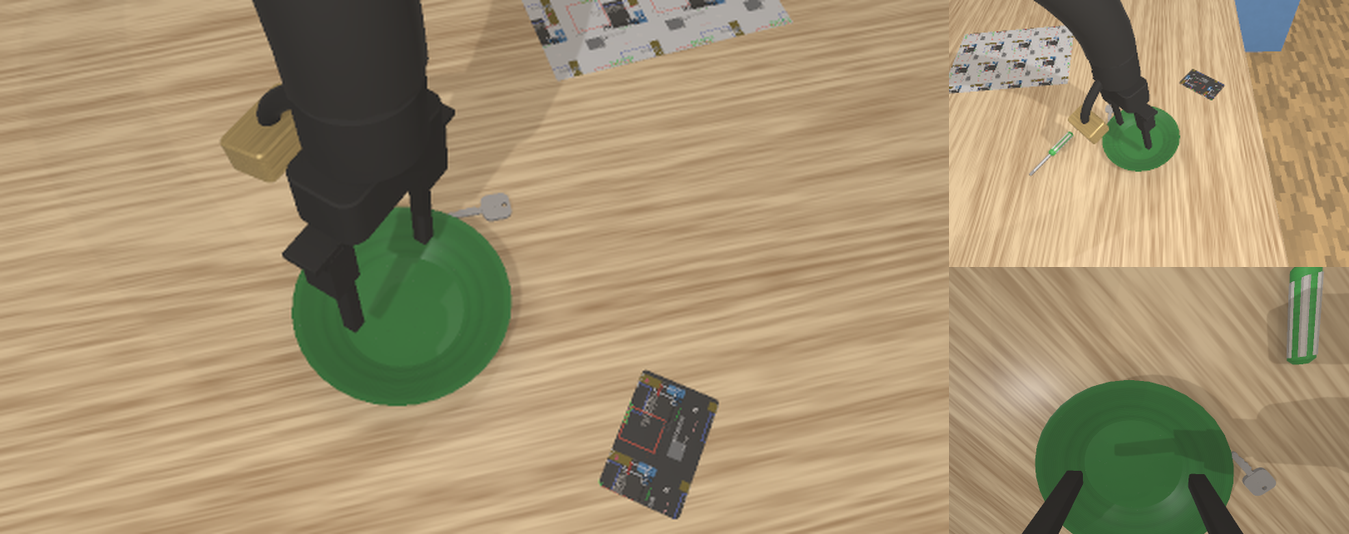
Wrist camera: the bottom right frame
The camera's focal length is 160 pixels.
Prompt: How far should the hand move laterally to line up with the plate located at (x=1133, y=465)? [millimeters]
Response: Left: 2 mm.

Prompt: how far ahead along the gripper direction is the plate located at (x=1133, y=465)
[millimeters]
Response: Approx. 28 mm.

